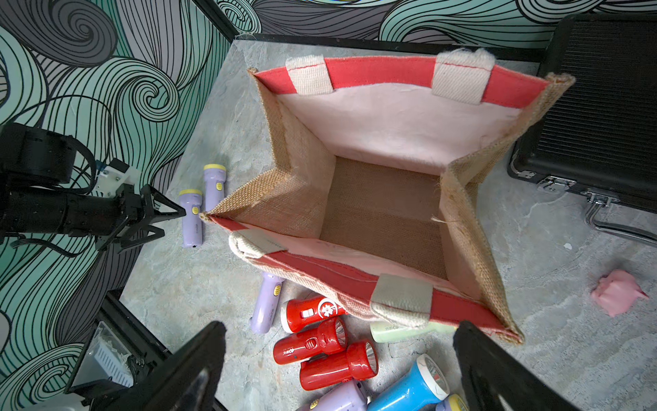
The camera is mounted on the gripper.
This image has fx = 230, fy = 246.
From the wrist cam's point of view, where is the black case @ (587, 151) relative to the gripper's aim, horizontally and vertically?
Answer: Go 297 mm to the right and 17 mm up.
How far does the TCP still need to travel forward to reach the level of the black case @ (587, 151)?
Answer: 207 mm more.
